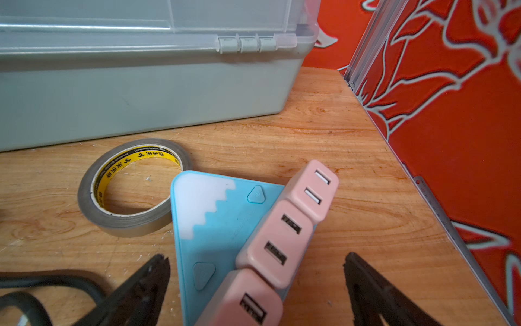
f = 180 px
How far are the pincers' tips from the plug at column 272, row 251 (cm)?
~1.0 centimeters.
